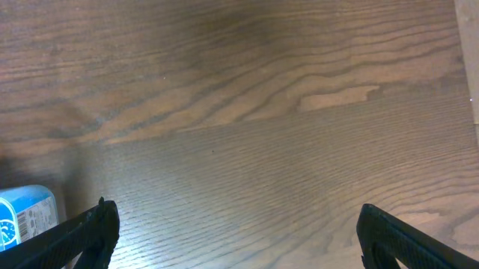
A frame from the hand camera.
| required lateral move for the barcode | Left. |
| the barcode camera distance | 19.5 cm. |
